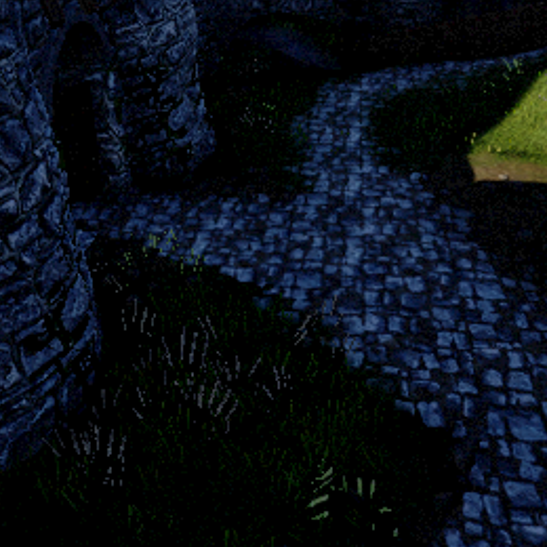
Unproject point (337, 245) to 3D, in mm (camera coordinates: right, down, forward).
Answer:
(1074, -606, 12556)

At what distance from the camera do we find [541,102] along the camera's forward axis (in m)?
16.9

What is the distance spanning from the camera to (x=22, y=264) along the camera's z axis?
7.53 metres

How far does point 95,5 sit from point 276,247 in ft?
18.6

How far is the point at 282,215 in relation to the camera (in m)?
13.5

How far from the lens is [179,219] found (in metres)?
13.4

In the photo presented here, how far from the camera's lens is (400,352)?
10201mm

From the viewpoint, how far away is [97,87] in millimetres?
12632

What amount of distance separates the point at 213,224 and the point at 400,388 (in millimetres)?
5195

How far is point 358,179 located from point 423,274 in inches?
145

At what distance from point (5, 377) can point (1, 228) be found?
1899mm

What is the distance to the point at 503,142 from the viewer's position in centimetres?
1633

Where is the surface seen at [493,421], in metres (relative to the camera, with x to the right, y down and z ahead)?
(2.62, 1.73, 9.27)

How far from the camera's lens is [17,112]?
274 inches

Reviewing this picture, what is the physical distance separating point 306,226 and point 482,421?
511 cm

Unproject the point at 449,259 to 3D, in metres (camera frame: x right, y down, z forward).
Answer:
(2.88, -0.35, 12.19)

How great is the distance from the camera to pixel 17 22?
7351 mm
